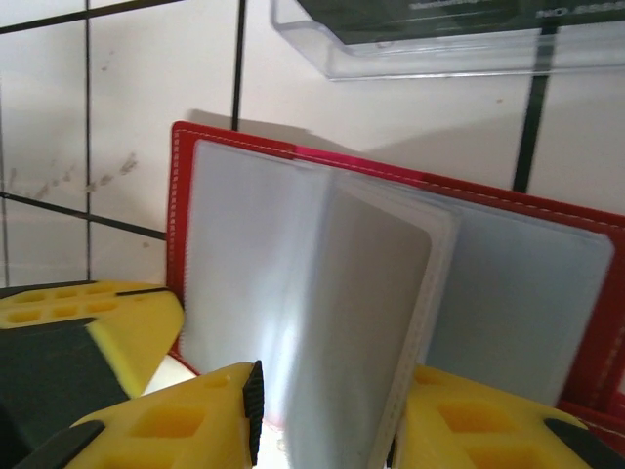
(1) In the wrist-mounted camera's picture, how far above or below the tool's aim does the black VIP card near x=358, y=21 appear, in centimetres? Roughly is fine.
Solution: up: 8 cm
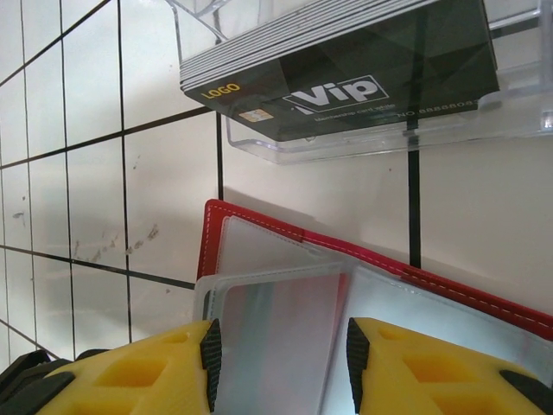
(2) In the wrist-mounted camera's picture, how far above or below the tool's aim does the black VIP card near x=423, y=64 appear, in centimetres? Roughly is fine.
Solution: up: 7 cm
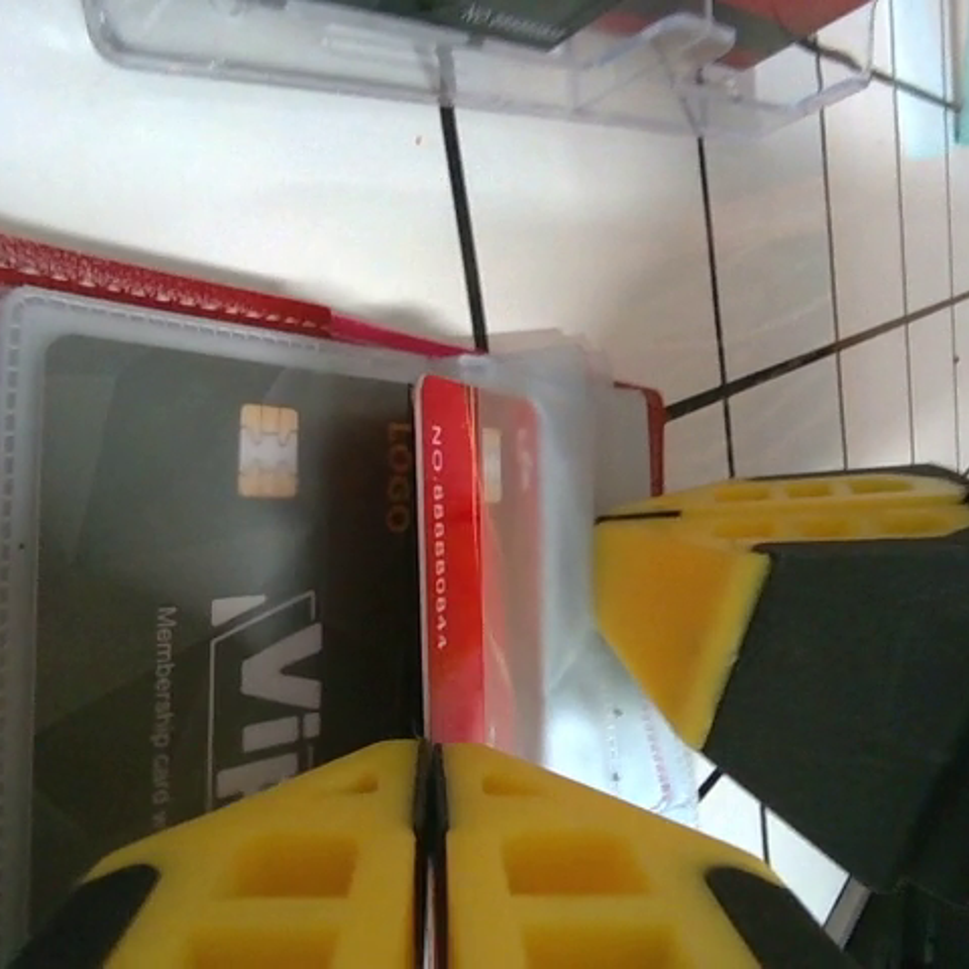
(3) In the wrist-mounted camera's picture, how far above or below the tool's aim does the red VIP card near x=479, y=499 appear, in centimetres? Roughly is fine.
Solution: up: 2 cm
